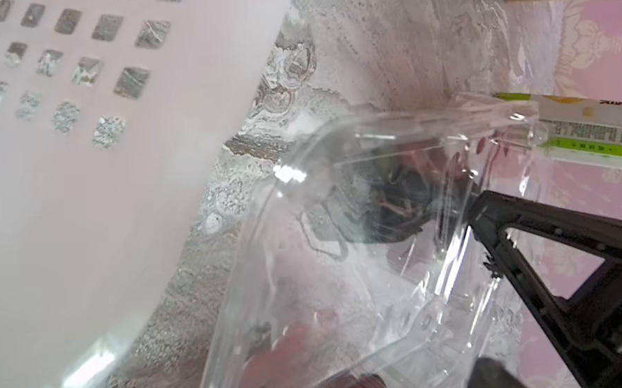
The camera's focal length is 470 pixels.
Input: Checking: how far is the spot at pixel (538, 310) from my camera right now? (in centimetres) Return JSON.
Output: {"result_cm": 23.5}
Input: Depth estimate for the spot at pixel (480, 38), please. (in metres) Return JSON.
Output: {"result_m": 0.455}
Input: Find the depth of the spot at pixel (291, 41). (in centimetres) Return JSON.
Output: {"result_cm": 25.5}
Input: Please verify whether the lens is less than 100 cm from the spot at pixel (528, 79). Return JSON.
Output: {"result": true}
